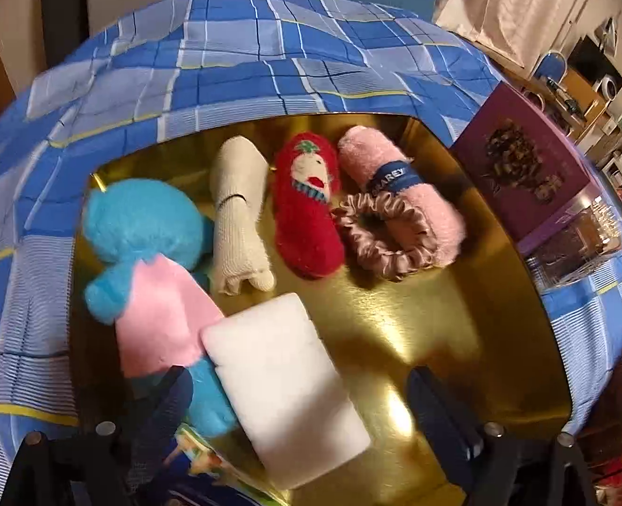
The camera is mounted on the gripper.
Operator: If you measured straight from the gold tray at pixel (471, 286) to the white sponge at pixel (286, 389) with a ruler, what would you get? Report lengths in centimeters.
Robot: 16.7cm
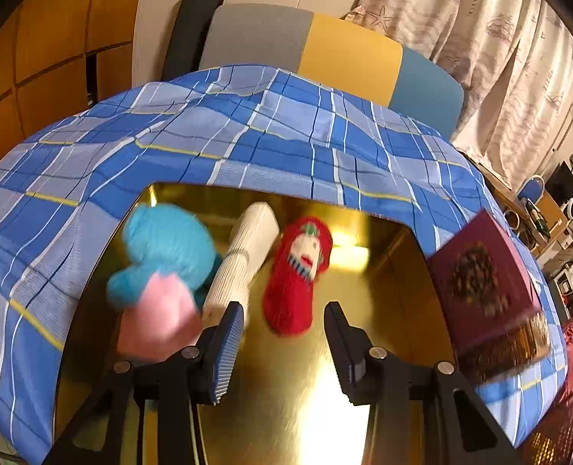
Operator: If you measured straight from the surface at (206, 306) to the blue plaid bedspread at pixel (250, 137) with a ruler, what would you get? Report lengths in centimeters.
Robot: 32.2cm
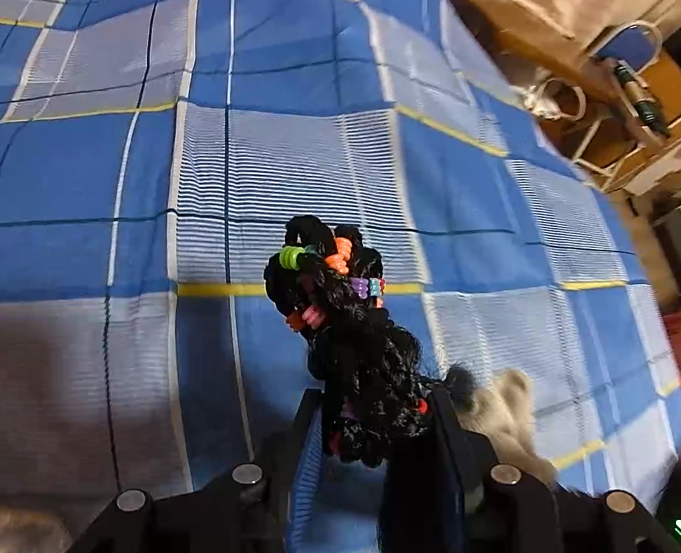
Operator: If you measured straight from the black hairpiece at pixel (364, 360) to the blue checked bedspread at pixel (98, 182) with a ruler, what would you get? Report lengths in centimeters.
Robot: 21.1cm
